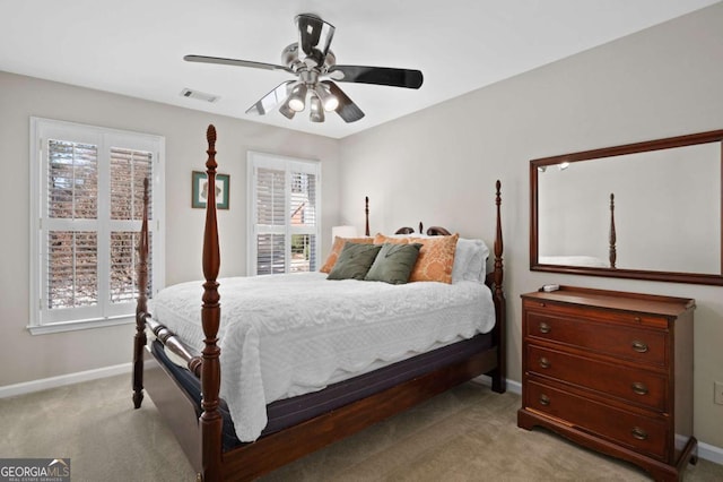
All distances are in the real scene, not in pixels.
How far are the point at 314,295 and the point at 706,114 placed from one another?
256 centimetres

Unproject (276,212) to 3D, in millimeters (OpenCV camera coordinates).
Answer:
(-1038, -350, 4543)

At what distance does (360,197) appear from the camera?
4.79 meters

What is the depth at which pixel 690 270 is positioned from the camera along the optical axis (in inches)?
89.4

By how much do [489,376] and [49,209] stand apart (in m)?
4.05

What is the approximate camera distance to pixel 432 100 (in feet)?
12.1

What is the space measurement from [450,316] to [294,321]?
4.18 ft

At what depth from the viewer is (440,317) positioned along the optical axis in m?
2.58

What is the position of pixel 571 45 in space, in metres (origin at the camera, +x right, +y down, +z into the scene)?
(1.49, -1.39, 2.66)

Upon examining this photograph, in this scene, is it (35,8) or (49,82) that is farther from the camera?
(49,82)

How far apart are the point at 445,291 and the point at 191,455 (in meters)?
1.82

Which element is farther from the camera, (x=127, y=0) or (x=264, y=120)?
(x=264, y=120)

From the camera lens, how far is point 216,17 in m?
2.30

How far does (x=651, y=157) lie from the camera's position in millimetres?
2430

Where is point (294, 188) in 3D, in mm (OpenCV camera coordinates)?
(-849, -664, 4719)

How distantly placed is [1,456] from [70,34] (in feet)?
8.66

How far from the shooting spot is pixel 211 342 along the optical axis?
5.12 feet

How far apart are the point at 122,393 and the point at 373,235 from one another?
2.92 meters

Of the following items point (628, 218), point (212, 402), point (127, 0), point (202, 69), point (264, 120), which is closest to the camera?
point (212, 402)

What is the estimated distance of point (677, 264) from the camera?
2322 mm

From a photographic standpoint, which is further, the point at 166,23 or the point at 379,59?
the point at 379,59

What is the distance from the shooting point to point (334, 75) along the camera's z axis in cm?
231

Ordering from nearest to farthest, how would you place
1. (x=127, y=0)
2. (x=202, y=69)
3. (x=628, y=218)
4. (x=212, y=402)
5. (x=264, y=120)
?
1. (x=212, y=402)
2. (x=127, y=0)
3. (x=628, y=218)
4. (x=202, y=69)
5. (x=264, y=120)
